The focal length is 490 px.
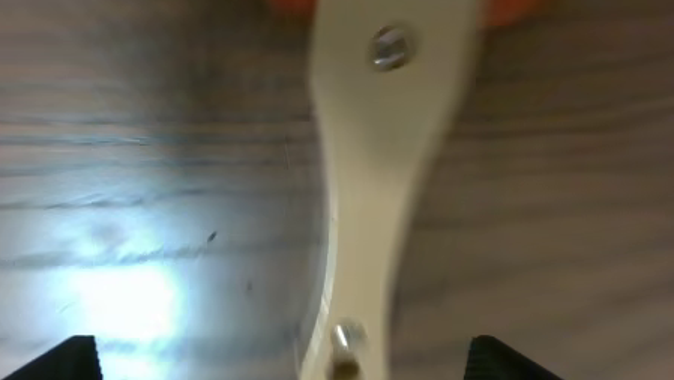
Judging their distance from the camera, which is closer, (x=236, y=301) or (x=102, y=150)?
(x=102, y=150)

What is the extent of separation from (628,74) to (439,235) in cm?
6.3

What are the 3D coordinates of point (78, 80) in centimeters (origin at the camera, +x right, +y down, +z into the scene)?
(-6.2, -2.7, 11.1)

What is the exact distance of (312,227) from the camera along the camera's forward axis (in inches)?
5.34

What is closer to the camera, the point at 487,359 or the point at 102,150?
the point at 487,359

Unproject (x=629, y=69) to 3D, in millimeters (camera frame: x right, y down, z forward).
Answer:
(74, -31, 134)

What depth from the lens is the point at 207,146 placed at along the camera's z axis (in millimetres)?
122

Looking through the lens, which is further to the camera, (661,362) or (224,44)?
(661,362)

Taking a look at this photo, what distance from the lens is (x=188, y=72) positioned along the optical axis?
0.115 metres

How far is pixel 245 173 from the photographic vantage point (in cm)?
12.7

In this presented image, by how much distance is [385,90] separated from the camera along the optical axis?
110mm

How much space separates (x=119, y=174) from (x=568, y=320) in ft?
0.467

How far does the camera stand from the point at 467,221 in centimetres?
14.3

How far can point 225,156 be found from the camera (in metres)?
0.124

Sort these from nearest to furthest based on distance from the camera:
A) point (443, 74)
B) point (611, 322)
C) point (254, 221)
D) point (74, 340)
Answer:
point (74, 340) → point (443, 74) → point (254, 221) → point (611, 322)

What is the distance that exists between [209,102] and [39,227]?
2.28 inches

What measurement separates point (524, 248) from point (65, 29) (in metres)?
0.136

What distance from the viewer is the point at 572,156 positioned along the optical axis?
140 mm

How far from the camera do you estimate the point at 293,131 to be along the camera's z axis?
0.125 m

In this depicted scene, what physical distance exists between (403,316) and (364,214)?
0.157ft

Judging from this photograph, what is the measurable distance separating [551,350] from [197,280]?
116 millimetres

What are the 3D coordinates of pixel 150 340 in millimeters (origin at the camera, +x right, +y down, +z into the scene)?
(-56, 45, 140)

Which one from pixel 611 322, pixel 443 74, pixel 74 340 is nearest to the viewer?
pixel 74 340
